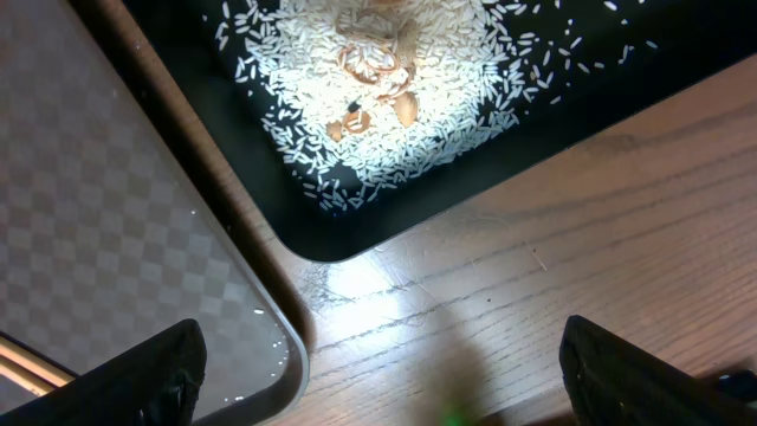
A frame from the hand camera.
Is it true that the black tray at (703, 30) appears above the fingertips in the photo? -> Yes.
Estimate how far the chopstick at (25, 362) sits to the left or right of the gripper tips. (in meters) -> Just about 0.223 meters to the left.
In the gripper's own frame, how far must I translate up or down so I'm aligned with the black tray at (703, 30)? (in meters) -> The gripper should go 0.074 meters up.
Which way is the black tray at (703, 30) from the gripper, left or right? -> It's right for the black tray at (703, 30).
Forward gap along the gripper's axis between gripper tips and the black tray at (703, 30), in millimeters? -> Estimated 133 millimeters.
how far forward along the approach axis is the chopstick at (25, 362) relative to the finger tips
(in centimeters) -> Around 10.7 centimeters forward.
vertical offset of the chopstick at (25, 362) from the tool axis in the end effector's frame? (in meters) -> Shift 0.117 meters down.
